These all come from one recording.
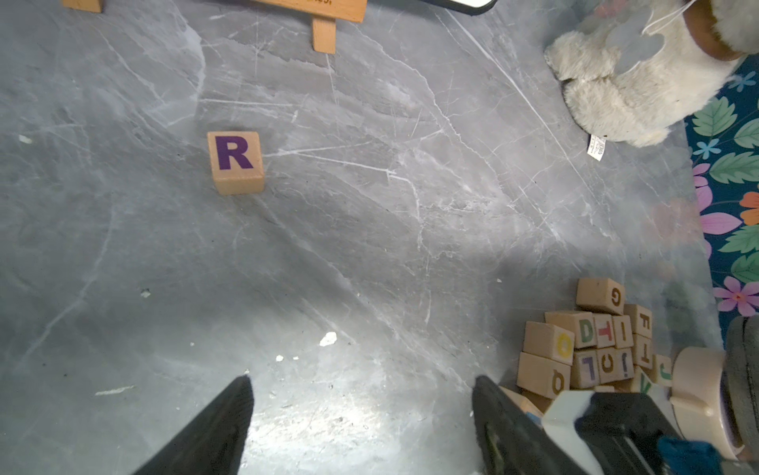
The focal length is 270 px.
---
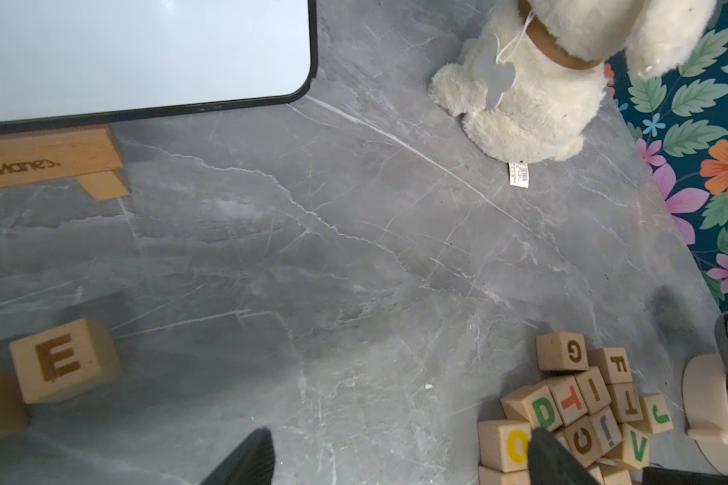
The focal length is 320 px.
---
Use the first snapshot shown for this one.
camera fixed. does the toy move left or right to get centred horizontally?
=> right
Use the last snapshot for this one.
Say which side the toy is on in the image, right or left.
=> right
